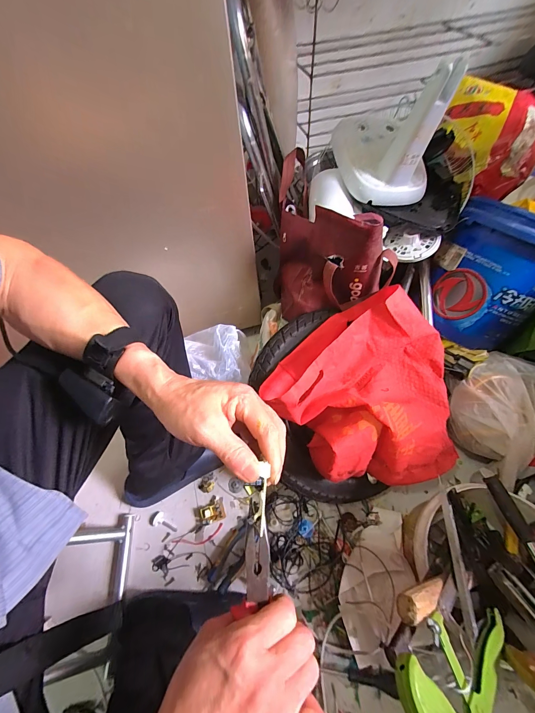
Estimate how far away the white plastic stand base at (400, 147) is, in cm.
55.8
